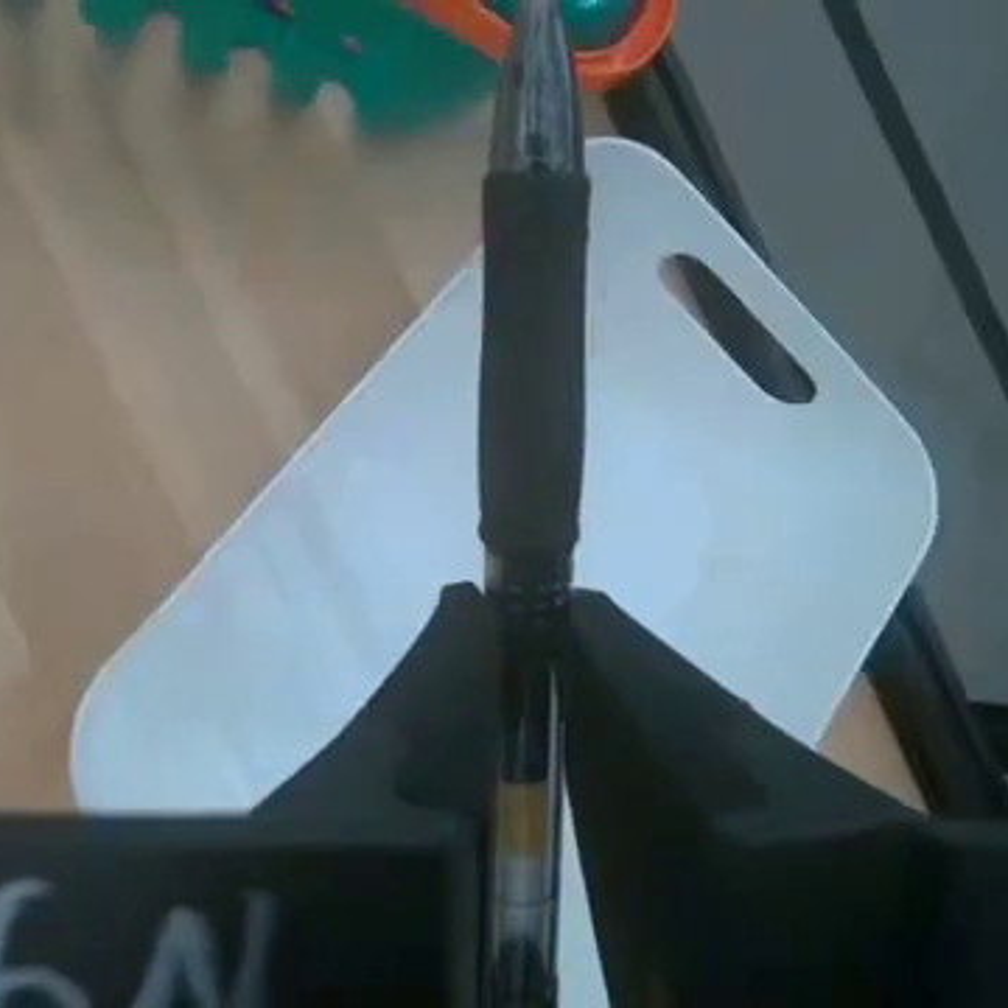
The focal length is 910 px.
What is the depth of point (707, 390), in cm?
27.3
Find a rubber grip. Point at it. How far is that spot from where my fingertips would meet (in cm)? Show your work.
Where the fingertips would meet: at (516, 659), depth: about 10.9 cm
Rubber grip: at (536, 205), depth: about 8.0 cm
Ahead = object depth - fingertip depth = 8.0 - 10.9 = -2.9 cm
Right of the fingertips: about -0.1 cm
Down from the fingertips: about -4.5 cm
Straight-line distance = sqrt(ahead^2 + right^2 + down^2) = sqrt((-2.9)^2 + (-0.1)^2 + (-4.5)^2) = 5.4 cm
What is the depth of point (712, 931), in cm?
5.8
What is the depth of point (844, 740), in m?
0.315
